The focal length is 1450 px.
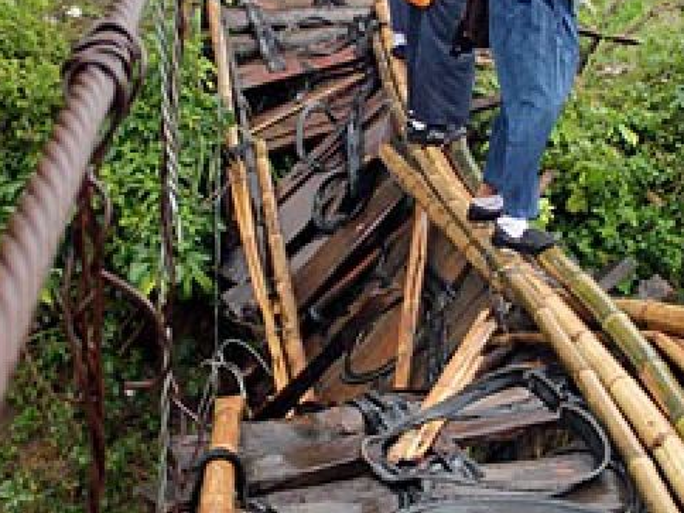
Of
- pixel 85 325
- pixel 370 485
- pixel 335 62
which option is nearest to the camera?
pixel 85 325

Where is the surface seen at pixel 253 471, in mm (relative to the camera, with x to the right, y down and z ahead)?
(-199, 487, 3344)

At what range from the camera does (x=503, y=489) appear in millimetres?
3277

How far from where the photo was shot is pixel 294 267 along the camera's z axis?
5.87 m

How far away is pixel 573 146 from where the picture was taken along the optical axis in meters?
6.20

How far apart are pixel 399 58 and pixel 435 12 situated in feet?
3.75

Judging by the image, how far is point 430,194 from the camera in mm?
5077

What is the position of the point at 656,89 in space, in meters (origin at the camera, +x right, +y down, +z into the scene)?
(1.47, -0.78, 6.69)

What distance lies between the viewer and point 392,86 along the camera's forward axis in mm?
6025

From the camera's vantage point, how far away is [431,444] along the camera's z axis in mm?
3523

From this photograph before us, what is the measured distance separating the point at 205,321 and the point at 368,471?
350 centimetres

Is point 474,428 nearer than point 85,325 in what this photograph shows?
No

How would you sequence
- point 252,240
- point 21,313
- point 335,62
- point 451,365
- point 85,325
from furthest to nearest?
point 335,62 > point 252,240 > point 451,365 > point 85,325 > point 21,313

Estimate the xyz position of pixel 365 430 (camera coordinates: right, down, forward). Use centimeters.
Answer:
(6, 42, 354)

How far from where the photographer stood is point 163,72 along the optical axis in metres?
2.23

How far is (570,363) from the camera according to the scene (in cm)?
357

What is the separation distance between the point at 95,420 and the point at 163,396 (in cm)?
46

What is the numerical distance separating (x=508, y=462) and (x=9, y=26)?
4.33 meters

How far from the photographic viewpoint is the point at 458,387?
3916mm

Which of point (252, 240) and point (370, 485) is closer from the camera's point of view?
point (370, 485)

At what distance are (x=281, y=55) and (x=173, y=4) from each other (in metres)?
3.82

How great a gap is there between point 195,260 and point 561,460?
118 inches

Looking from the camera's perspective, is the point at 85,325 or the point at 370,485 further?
the point at 370,485
